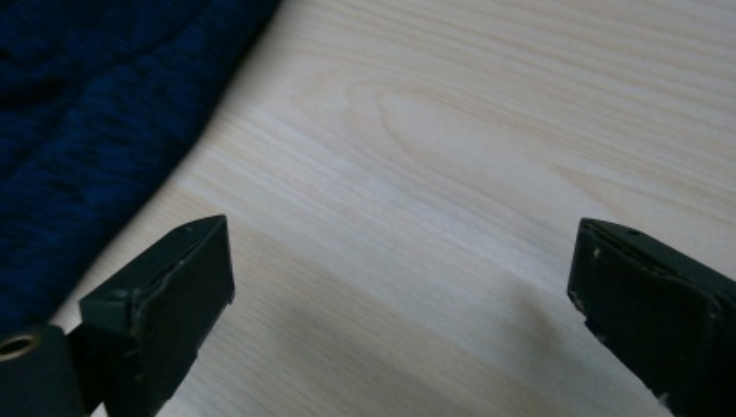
Estimate depth: the spot near <94, 112>. (in inches)
Answer:
5.5 in
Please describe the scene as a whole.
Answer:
The view looks down upon a light surface with a visible wood grain. A dark piece of fabric lies along the left side, extending from the upper edge. Two worn, dark gripper jaws enter from the lower left and lower right, with nothing held between them.
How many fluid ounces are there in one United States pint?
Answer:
16 fluid ounces
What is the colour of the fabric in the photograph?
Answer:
Dark blue
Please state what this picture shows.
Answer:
The picture shows the two dark jaws of a gripper above a pale wood-grain surface, with a piece of fabric at the upper left.
